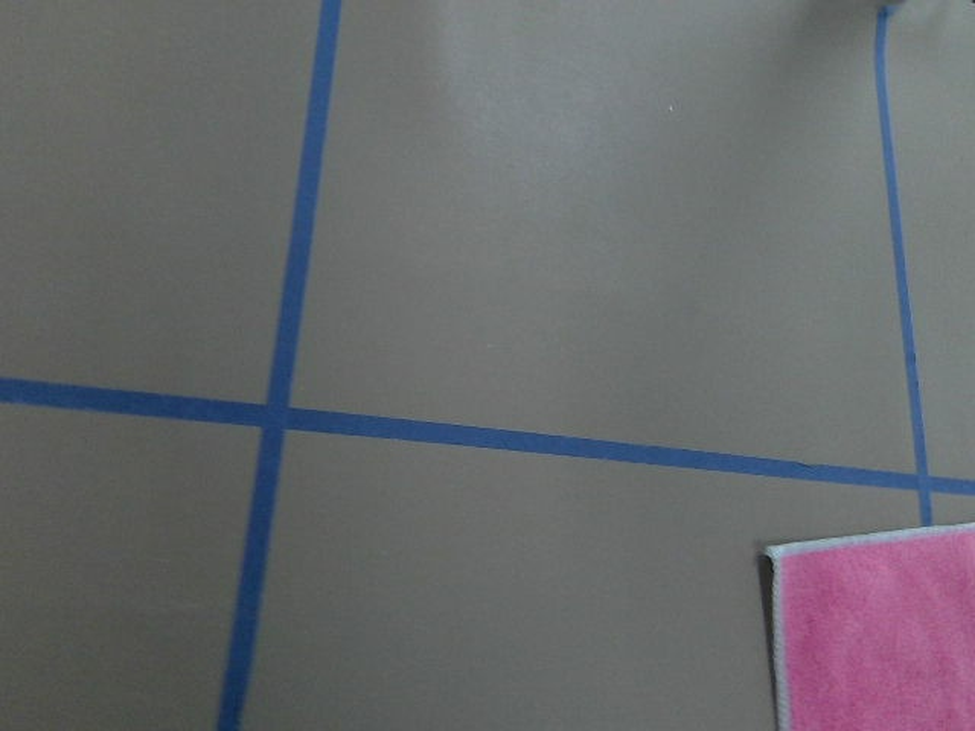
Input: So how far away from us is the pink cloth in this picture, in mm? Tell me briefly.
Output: 414 millimeters.
